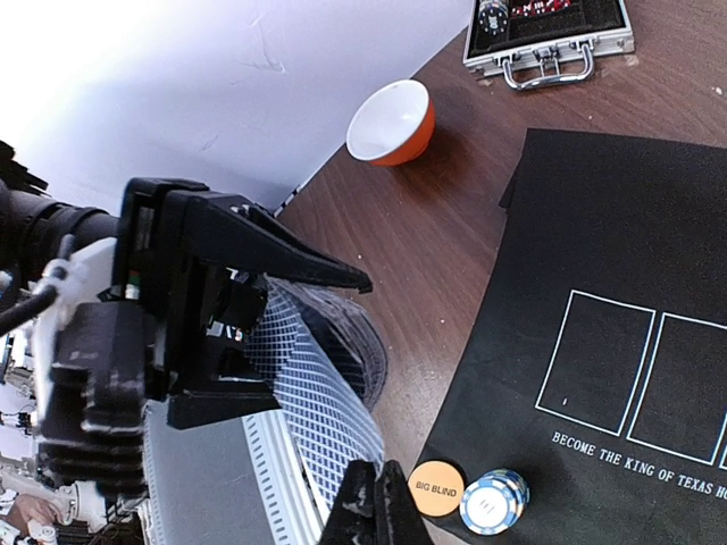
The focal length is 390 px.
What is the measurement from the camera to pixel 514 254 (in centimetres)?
31.6

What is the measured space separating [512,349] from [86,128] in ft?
2.074

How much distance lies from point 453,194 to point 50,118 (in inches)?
23.14

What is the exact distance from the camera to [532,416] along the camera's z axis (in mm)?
264

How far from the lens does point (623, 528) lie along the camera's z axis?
0.611ft

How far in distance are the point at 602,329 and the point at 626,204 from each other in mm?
105

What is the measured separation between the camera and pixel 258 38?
464 millimetres

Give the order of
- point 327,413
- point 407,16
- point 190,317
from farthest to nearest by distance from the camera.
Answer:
point 407,16 > point 190,317 > point 327,413

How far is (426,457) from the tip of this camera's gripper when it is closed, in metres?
0.236

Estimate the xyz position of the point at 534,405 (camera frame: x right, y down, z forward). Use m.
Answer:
(0.127, 0.105, 0.265)

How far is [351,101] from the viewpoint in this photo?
1.910 ft

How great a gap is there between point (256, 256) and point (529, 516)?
26.9cm

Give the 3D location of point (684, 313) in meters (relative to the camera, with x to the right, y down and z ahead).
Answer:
(0.229, 0.032, 0.214)

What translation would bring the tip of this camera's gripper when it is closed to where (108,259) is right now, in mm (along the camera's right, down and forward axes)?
(-99, -58, 29)

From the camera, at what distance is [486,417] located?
285 millimetres

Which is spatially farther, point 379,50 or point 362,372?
point 379,50

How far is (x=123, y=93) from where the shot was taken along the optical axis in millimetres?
443

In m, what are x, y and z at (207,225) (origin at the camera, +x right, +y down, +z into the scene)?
(-0.056, -0.015, 0.125)

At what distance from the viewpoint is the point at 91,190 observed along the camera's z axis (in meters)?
0.522

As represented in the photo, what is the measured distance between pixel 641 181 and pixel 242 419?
532 mm

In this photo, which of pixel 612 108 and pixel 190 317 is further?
pixel 612 108

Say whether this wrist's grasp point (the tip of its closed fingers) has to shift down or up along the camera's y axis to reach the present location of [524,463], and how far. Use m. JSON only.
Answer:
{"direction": "down", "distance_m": 0.094}

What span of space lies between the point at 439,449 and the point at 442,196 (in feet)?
0.829

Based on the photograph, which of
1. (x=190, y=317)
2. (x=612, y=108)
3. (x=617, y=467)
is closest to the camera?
(x=190, y=317)

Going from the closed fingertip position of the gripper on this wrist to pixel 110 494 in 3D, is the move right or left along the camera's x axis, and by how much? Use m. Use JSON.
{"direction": "left", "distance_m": 0.059}

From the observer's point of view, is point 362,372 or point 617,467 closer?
point 362,372

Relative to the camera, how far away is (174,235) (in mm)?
123
